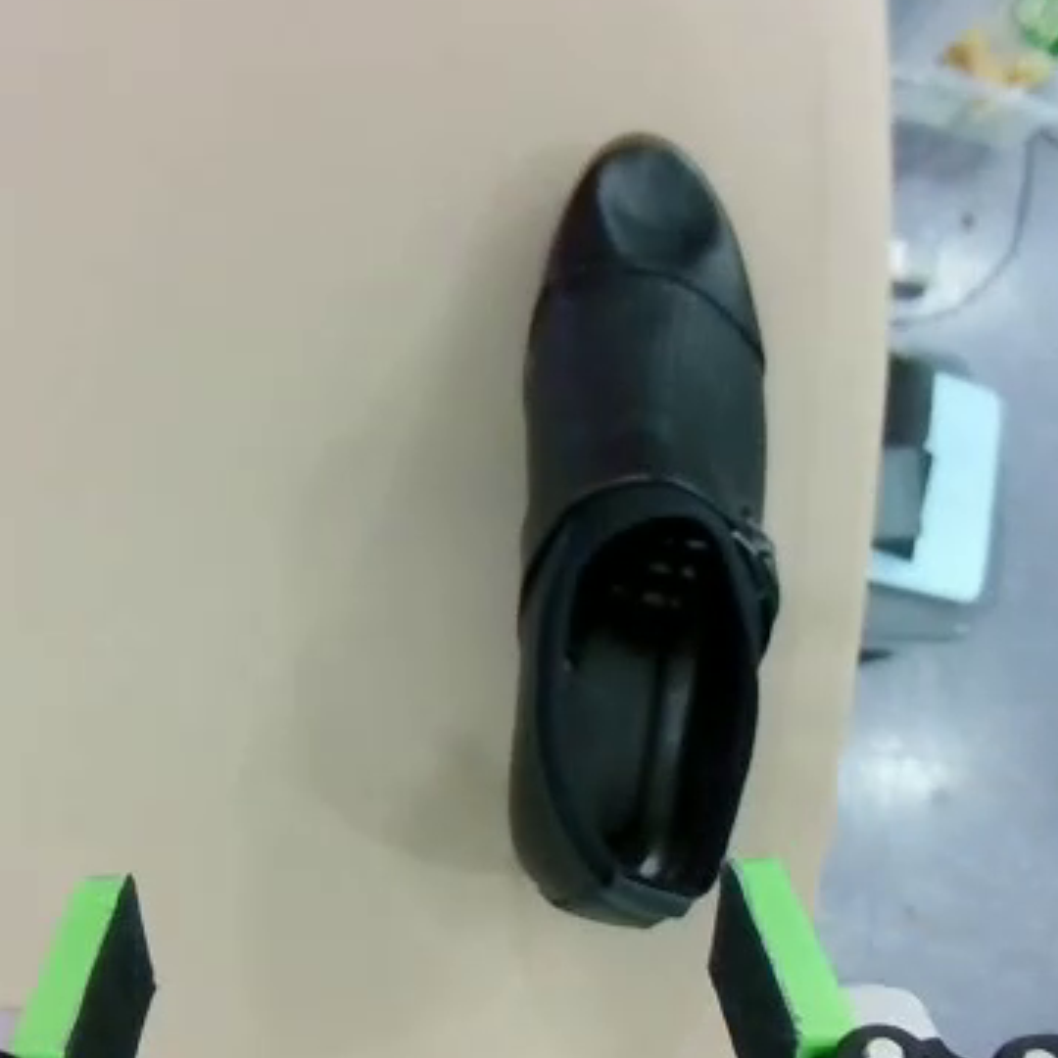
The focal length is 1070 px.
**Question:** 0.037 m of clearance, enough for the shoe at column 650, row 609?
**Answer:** No

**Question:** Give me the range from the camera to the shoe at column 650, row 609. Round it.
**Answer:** 32 cm

